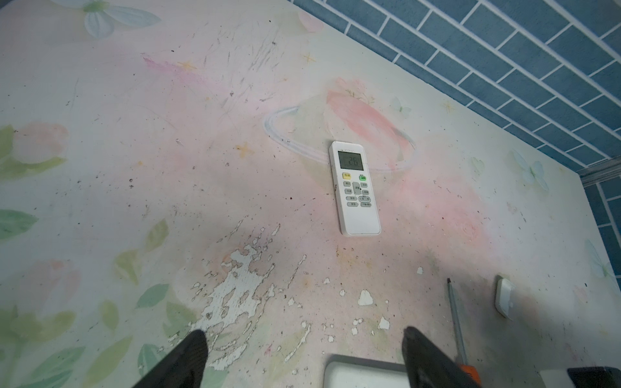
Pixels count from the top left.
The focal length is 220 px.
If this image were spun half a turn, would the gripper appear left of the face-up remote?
no

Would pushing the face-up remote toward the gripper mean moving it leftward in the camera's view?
yes

